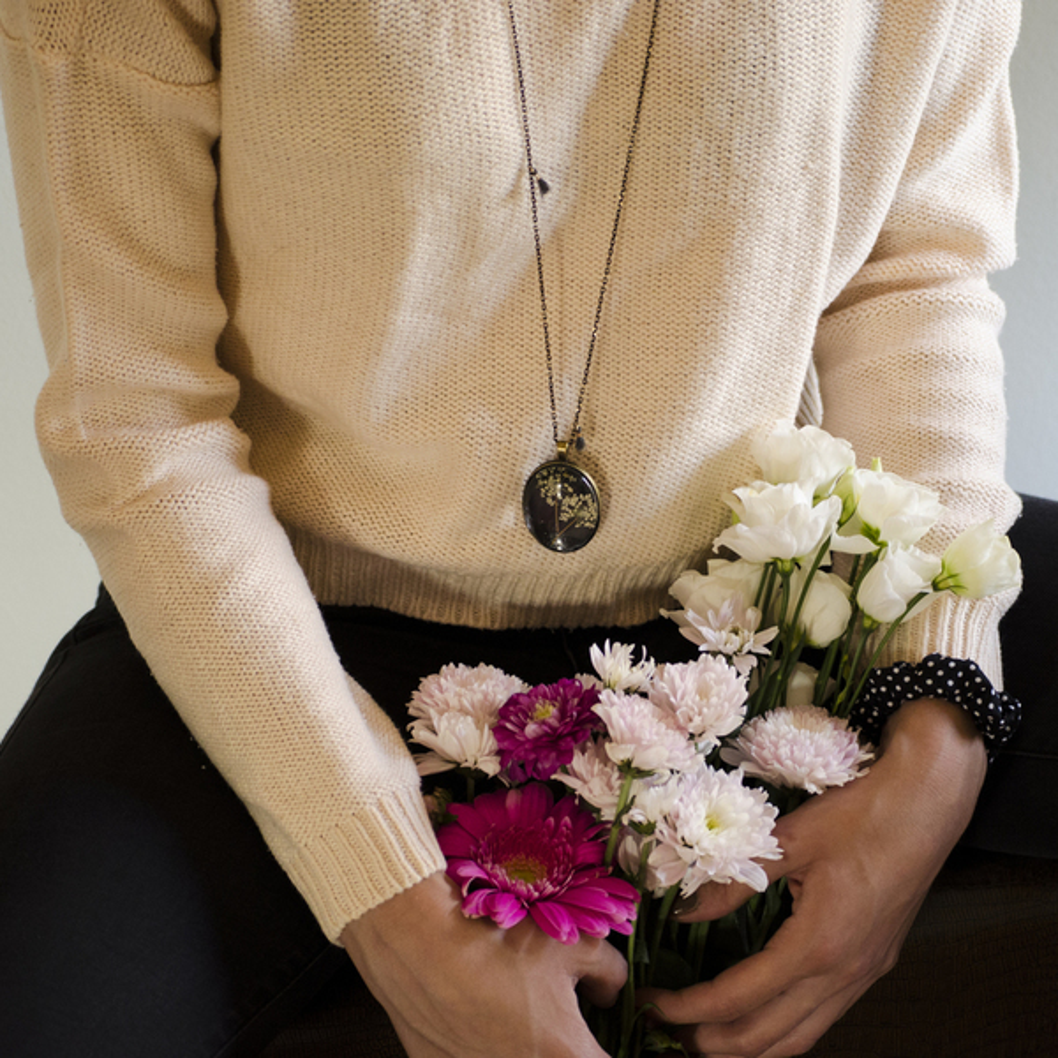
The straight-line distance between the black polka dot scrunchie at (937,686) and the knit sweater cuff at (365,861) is 341 millimeters.
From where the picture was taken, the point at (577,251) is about 854 millimeters away.
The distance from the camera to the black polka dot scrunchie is 847 millimeters.
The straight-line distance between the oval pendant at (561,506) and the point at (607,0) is 288 millimeters.
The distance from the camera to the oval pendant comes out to 880 millimeters.
